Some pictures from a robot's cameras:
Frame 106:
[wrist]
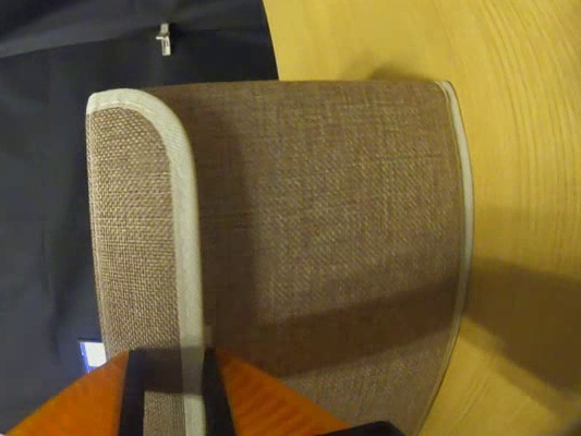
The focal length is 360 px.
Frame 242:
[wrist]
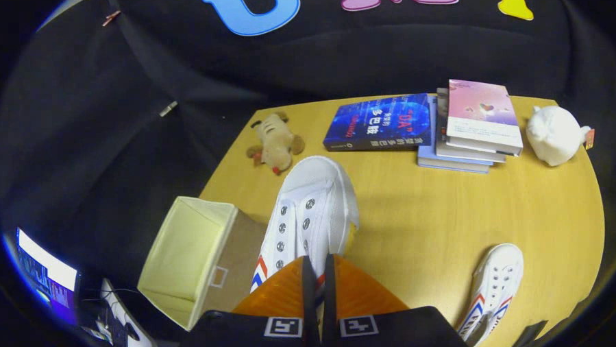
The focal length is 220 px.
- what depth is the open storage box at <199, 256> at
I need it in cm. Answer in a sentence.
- Measured from the camera, the open storage box at <199, 256> is 45.9 centimeters away.
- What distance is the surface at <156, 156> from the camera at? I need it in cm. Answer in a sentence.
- The depth of the surface at <156, 156> is 86.9 centimeters.
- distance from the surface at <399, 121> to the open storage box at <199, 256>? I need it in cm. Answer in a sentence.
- A straight line from the surface at <399, 121> to the open storage box at <199, 256> would be 59.3 centimeters long.
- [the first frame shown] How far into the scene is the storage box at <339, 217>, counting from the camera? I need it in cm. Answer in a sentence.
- The storage box at <339, 217> lies at roughly 14.1 centimeters from the camera.
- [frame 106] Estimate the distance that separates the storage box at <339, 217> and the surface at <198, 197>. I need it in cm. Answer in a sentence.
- The 3D distance between the storage box at <339, 217> and the surface at <198, 197> comes to 5.5 centimeters.
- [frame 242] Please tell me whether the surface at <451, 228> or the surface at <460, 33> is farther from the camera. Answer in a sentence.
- Of the surface at <451, 228> and the surface at <460, 33>, the camera is farther from the surface at <460, 33>.
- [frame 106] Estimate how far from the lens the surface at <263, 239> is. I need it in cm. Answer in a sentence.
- The depth at the surface at <263, 239> is 13.2 centimeters.
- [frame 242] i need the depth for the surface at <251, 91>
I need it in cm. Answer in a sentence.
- The surface at <251, 91> is at a depth of 88.3 centimeters.
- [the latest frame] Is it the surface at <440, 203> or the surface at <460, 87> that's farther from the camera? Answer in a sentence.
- Of the surface at <440, 203> and the surface at <460, 87>, the one with the larger depth is the surface at <460, 87>.
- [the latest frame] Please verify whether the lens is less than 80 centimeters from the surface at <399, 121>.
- Yes
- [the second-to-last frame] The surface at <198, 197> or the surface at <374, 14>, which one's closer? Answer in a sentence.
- Out of the surface at <374, 14> and the surface at <198, 197>, closest to the camera is the surface at <198, 197>.
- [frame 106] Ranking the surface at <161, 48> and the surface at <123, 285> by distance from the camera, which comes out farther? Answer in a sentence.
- Comparing how far the surface at <161, 48> and the surface at <123, 285> are from the camera, the farther is the surface at <161, 48>.
